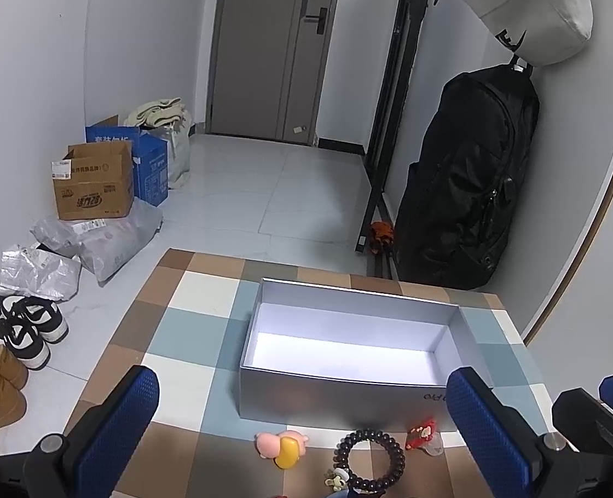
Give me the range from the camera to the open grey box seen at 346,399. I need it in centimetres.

About 20.7 cm from the camera.

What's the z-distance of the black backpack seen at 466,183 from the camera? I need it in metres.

0.493 m.

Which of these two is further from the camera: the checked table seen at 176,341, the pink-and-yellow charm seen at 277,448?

The checked table.

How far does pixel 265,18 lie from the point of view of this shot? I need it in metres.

Estimated at 1.994 m.

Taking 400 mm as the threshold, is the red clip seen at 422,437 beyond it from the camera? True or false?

False

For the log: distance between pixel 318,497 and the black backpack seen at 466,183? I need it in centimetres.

Around 48.4 cm.

